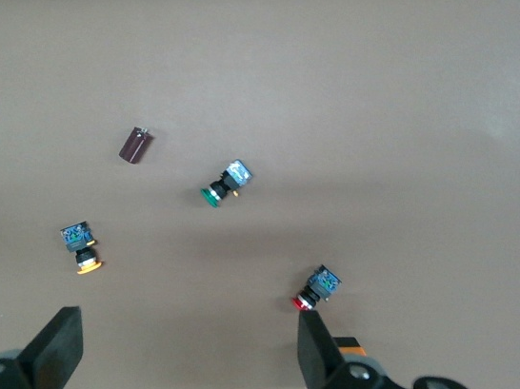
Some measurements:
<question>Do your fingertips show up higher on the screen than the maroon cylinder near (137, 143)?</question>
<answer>No.</answer>
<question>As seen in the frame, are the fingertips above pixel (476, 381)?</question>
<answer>Yes.</answer>
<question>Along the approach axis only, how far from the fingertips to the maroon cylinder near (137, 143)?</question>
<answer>40.7 centimeters.</answer>
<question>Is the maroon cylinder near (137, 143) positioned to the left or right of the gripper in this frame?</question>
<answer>Left.</answer>
